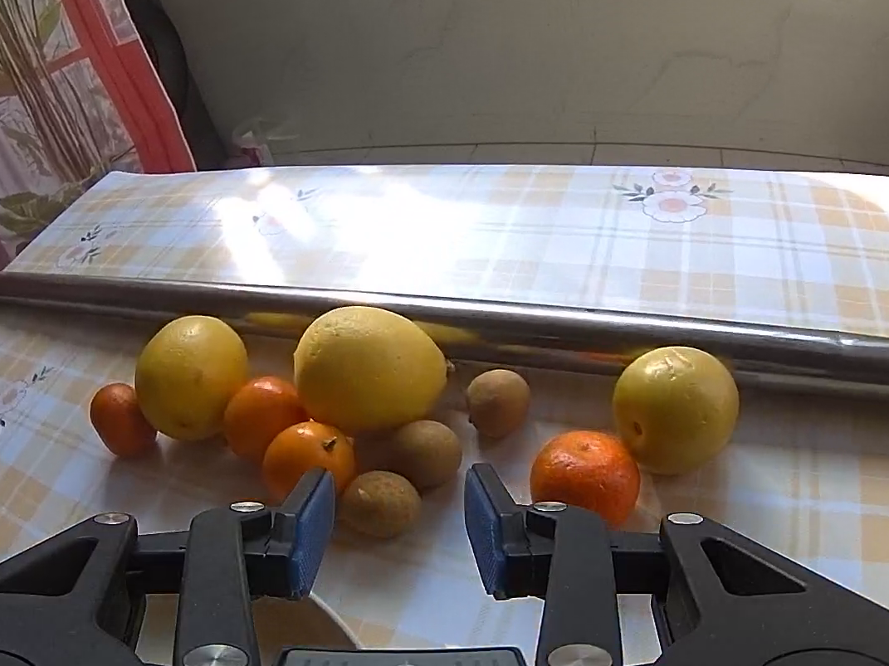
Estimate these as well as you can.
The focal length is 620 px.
If a gripper is opened to exactly fit the yellow-green fruit at (x=369, y=370) and then used on the small brown round fruit at (x=378, y=505), would the opening be too wide or too narrow?
Answer:
too wide
If a label said the yellow-green fruit at (x=369, y=370) is longer than the small brown round fruit at (x=378, y=505), would the label be inaccurate?
Answer:
no
